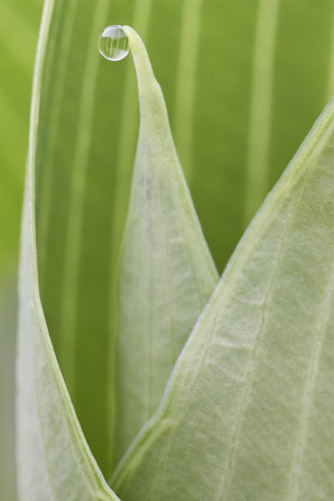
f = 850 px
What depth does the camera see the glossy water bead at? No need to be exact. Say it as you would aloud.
Seventy-three millimetres.

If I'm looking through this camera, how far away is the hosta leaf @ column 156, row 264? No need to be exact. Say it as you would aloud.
Seventy-four millimetres.

